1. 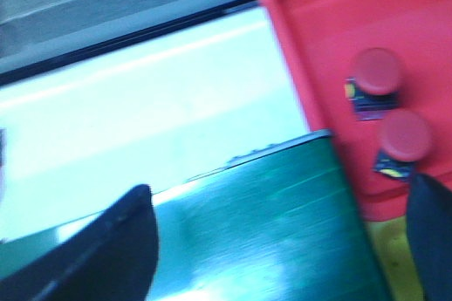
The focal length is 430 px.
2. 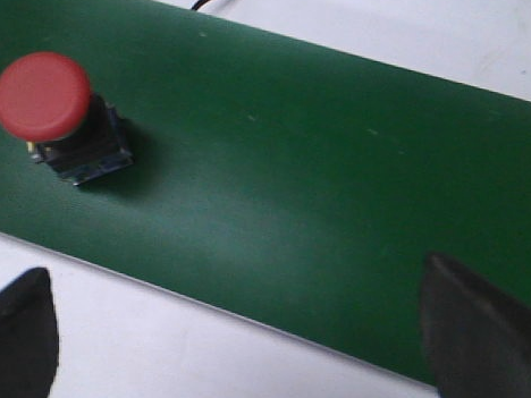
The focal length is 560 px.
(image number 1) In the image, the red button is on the right.
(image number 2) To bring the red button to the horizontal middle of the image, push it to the right.
